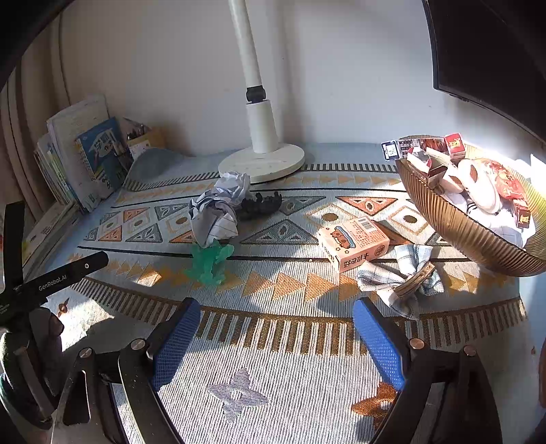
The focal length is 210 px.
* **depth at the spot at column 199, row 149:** 46.4 cm
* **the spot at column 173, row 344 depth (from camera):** 7.6 cm
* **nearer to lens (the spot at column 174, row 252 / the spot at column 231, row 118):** the spot at column 174, row 252
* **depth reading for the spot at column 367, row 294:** 15.5 cm
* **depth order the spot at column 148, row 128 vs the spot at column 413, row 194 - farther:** the spot at column 148, row 128
